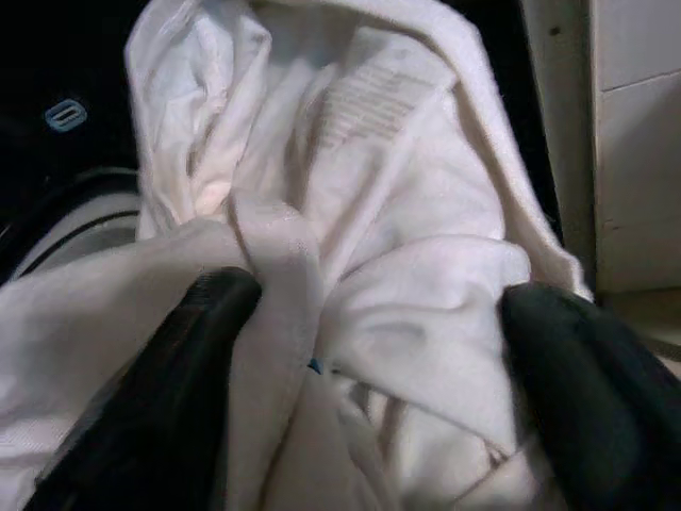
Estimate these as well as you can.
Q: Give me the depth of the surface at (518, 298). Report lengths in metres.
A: 0.088
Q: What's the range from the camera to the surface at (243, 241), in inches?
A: 4.2
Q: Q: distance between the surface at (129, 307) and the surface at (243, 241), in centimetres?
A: 3.1
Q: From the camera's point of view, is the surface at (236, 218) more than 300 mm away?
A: No
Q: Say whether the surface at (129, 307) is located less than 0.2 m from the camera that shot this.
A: Yes
